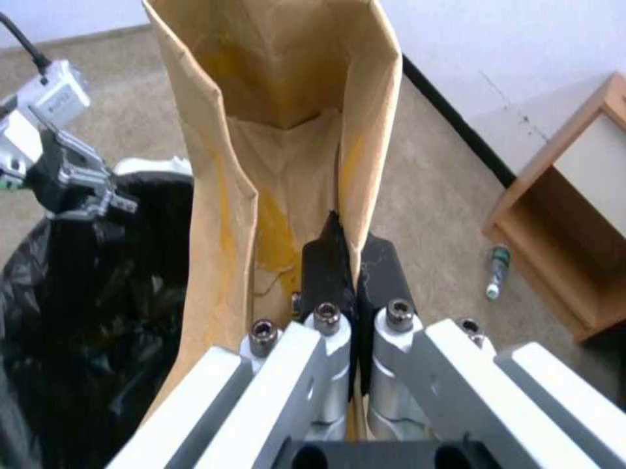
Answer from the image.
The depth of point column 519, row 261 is 108.9 centimetres.
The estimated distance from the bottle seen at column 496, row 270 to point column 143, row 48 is 124.3 centimetres.
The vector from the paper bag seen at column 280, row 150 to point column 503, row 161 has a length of 138.5 centimetres.
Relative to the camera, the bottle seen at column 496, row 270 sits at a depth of 101.9 centimetres.
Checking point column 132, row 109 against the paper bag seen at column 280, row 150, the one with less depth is the paper bag seen at column 280, row 150.
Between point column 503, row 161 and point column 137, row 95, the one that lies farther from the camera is point column 503, row 161.
